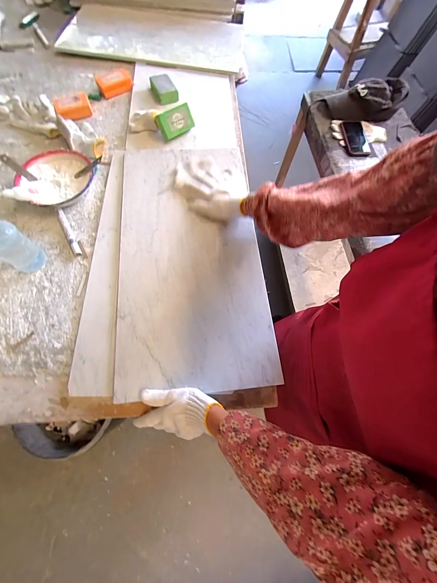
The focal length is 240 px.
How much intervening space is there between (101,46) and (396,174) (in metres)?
1.302

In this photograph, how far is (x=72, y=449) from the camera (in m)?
0.846

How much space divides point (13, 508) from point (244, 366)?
1240mm

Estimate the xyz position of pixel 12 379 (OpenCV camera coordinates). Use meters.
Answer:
(-0.382, 0.163, 0.452)

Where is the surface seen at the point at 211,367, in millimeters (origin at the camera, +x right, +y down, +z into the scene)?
(-13, 142, 457)

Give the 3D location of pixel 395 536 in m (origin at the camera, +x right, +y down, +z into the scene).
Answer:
(0.140, 0.194, 0.193)

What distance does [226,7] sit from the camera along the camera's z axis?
0.947 metres

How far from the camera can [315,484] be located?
0.246 meters

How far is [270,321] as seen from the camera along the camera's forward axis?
0.493 metres

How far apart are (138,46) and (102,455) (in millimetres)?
1736

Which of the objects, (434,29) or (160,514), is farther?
(434,29)

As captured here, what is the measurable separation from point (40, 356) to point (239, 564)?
1150 mm

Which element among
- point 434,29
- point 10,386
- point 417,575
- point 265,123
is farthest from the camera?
point 265,123

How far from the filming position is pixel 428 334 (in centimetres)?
16.8

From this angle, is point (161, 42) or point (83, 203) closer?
point (83, 203)

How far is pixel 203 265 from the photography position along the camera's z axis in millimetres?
533

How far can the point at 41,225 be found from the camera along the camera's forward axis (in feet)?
1.877

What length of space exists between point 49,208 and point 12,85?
0.560 m

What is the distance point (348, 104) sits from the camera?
2.767 ft

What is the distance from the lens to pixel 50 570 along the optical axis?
92.8cm

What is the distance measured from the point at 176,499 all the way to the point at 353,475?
113.2 cm

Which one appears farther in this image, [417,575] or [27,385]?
[27,385]

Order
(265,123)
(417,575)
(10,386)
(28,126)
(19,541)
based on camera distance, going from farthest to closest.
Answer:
(265,123)
(19,541)
(28,126)
(10,386)
(417,575)
